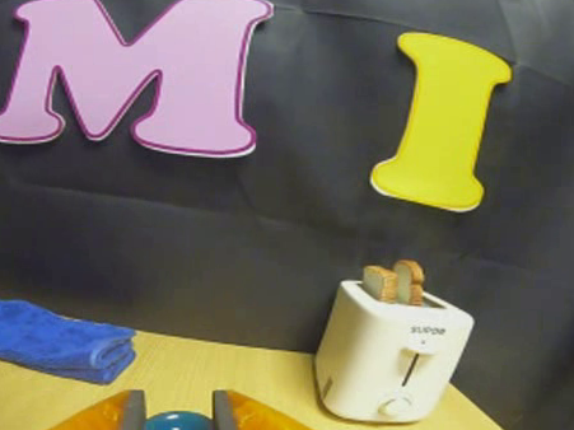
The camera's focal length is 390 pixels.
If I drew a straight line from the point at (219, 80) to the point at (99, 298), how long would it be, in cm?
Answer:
37.2 cm
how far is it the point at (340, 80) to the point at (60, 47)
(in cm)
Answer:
37.4 cm
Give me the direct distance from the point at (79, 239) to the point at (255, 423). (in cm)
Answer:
44.4 cm
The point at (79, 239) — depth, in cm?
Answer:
46.0 cm
